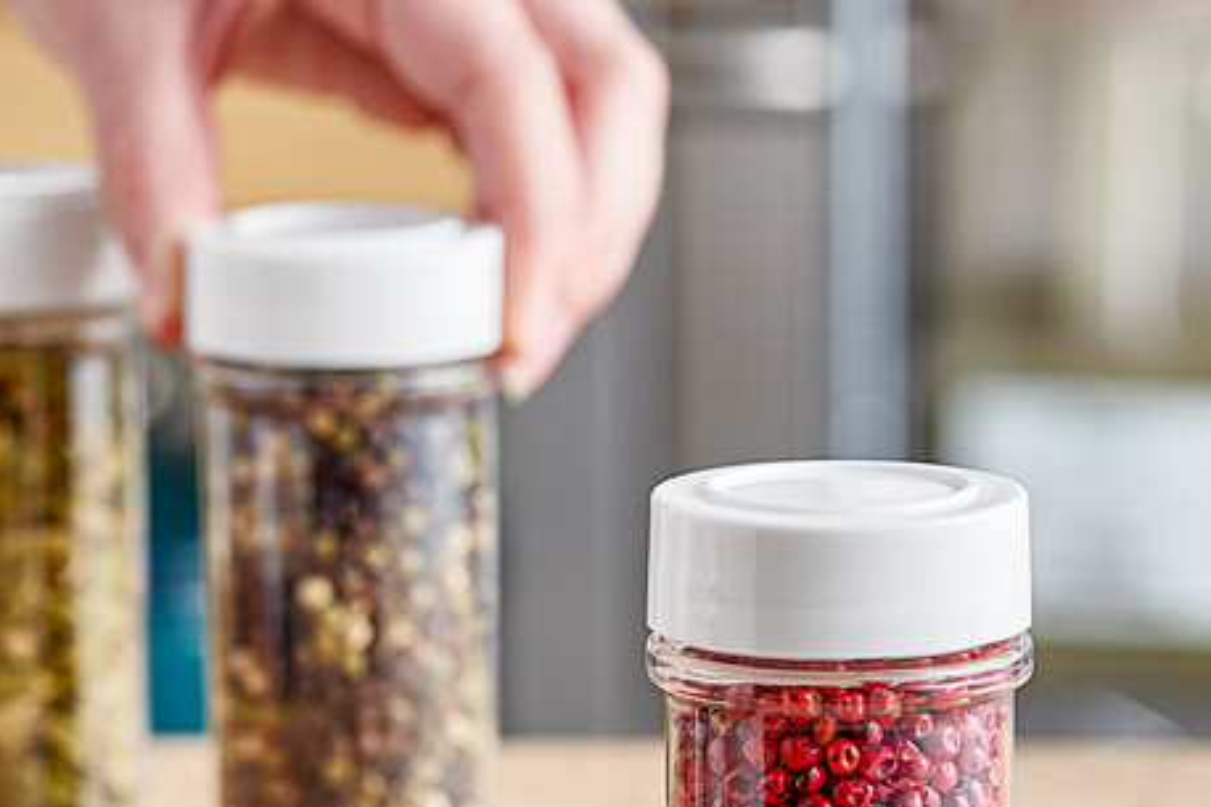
Prompt: Give me the longest visible dimension of the white plastic lid at (839, 559).
a: 4.2 inches b: 2.1 inches c: 3.0 inches
Response: b: 2.1 inches

